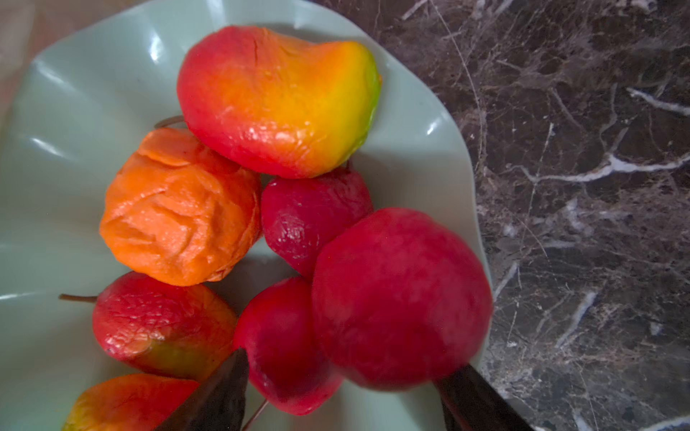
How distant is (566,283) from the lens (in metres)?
0.161

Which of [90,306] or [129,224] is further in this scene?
[90,306]

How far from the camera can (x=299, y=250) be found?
0.354 ft

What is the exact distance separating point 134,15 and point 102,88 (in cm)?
3.5

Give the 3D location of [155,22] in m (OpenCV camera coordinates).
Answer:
(-0.084, -0.084, 0.109)

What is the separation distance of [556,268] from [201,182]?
0.216 m

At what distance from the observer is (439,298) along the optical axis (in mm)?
73

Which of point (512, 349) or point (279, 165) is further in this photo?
point (512, 349)

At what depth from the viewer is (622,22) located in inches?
6.33

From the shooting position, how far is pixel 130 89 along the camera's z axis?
4.66 inches

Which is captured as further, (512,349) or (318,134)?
(512,349)

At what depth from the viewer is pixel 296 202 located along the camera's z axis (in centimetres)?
10.5

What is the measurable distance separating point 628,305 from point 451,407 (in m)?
0.173

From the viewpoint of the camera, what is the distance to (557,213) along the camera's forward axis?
161mm

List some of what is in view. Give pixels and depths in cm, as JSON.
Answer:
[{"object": "blurred round red fruit", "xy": [399, 298], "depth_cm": 7.3}, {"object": "pale green dish", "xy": [74, 111], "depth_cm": 11.4}]

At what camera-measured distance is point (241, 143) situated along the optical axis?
0.090 metres

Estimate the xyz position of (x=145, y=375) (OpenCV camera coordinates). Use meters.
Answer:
(-0.092, 0.067, 0.112)
